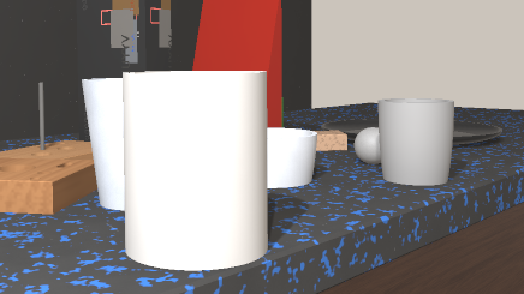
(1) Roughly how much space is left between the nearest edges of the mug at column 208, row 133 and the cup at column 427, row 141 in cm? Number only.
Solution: 18
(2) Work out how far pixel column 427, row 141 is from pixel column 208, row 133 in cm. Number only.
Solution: 25
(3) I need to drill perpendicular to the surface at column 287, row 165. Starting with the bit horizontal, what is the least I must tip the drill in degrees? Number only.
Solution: 7
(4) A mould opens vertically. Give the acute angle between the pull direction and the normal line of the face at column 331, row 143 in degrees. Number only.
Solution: 89
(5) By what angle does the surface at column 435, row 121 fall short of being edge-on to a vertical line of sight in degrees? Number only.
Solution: 1
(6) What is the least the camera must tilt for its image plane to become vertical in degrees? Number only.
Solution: 8
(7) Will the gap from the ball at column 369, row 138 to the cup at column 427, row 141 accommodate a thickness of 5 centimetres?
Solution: no
